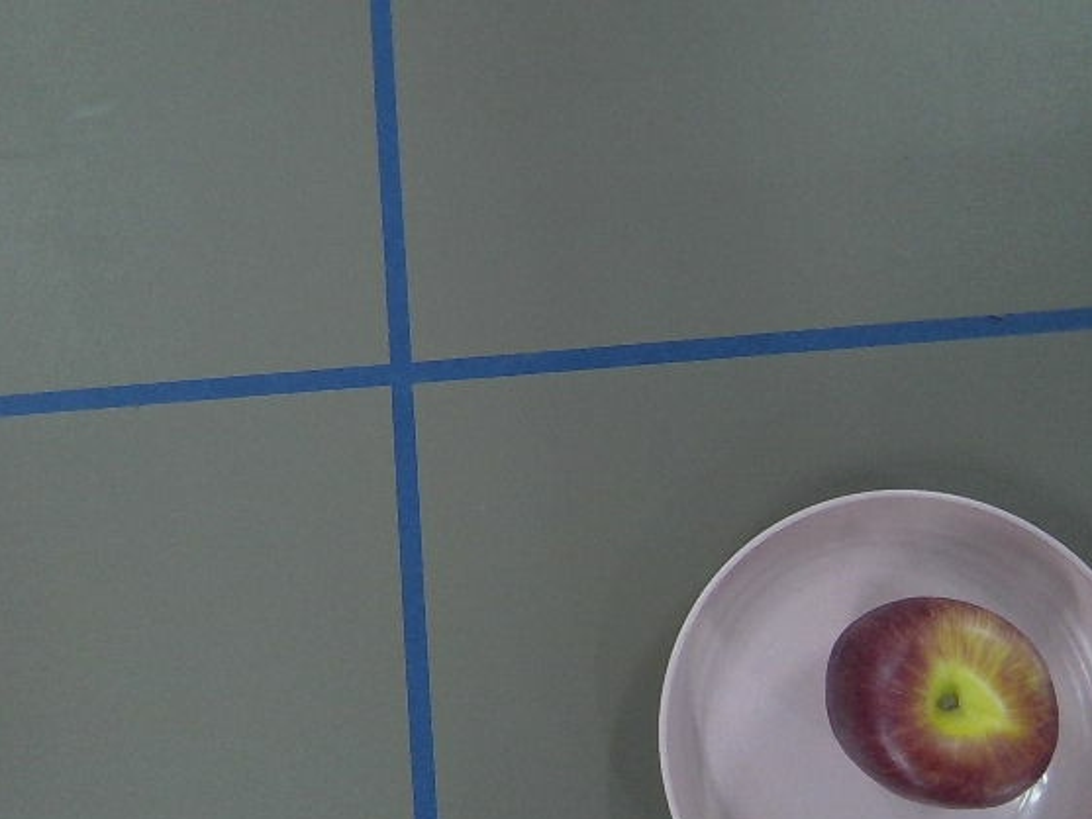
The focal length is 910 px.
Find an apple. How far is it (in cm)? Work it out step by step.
Position in the image: (940, 694)
Edge pixels: (942, 598), (942, 806)
Size in the image = 806 - 598 = 208 px
Real size: about 7.2 cm
Depth = focal length * real size / size in the image = 910 * 7.2 / 208 = 31.5 cm
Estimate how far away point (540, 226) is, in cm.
42.5
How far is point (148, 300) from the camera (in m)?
0.43
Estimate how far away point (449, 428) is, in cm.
41.5
